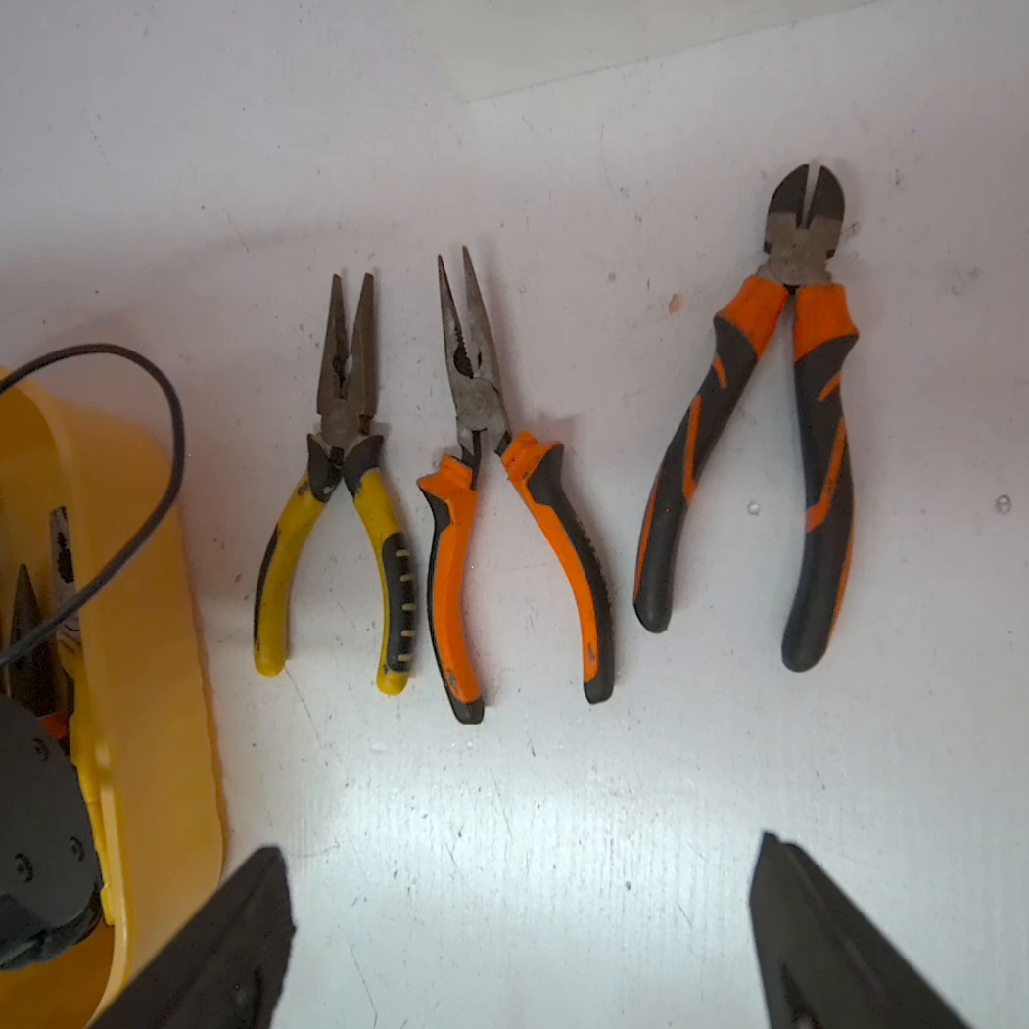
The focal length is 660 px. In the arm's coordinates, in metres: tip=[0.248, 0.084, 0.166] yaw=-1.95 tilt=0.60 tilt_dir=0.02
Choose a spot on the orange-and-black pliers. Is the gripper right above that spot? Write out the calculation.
Orange-and-black pliers: pixel (802, 232)
Spot straight below the gripper: (652, 686)
Error right in the image ≈ 0.055 m
Error up in the image ≈ 0.149 m
Image right, in the arm's axes = (cos(yaw), sin(yaw)) = (cos(-1.95), sin(-1.95)) = (-0.370, -0.929)
Image up, in the arm's axes = (-sin(yaw), cos(yaw)) = (0.929, -0.370)
Move = error right × image right + error up × image up = 0.055 × (-0.370, -0.929) + 0.149 × (0.929, -0.370) = (0.118, -0.106) m
Goal = tip + move = (0.248, 0.084) + (0.118, -0.106) = (0.366, -0.022) m
Length of the move = √(0.118² + (-0.106)²) = 0.159 m
Lined up (within 0.02 m)? 0.159 ≥ 0.02, so no
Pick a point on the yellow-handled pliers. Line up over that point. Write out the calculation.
Yellow-handled pliers: pixel (345, 452)
Spot straight below the gripper: (652, 686)
Error right in the image ≈ -0.125 m
Error up in the image ≈ 0.086 m
Image right, in the arm's axes = (cos(yaw), sin(yaw)) = (cos(-1.95), sin(-1.95)) = (-0.370, -0.929)
Image up, in the arm's axes = (-sin(yaw), cos(yaw)) = (0.929, -0.370)
Move = error right × image right + error up × image up = -0.125 × (-0.370, -0.929) + 0.086 × (0.929, -0.370) = (0.126, 0.084) m
Goal = tip + move = (0.248, 0.084) + (0.126, 0.084) = (0.374, 0.168) m
Length of the move = √(0.126² + 0.084²) = 0.151 m
Lined up before the move (within 0.02 m)? 0.151 ≥ 0.02, so no
